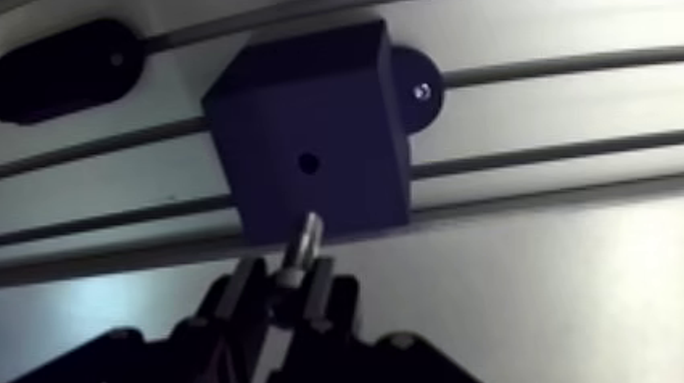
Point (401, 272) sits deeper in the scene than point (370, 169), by 0.106 m.
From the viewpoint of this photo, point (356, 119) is 0.247 m away.
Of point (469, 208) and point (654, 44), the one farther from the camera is point (469, 208).
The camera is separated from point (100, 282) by 0.384 m.
